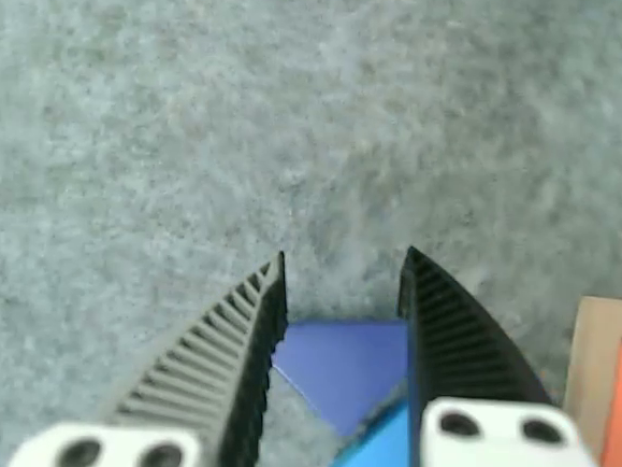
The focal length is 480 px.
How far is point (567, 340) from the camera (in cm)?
15.8
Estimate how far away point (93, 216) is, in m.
0.15
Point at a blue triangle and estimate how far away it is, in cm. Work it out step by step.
Position in the image: (344, 365)
Opposite edges: (340, 322), (341, 435)
Apparent size = sqrt((341 - 340)^2 + (435 - 322)^2) = 113 px
Physical size: about 3.3 cm
Depth = focal length * physical size / apparent size = 480 * 3.3 / 113 = 14.0 cm
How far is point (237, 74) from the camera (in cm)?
15.1
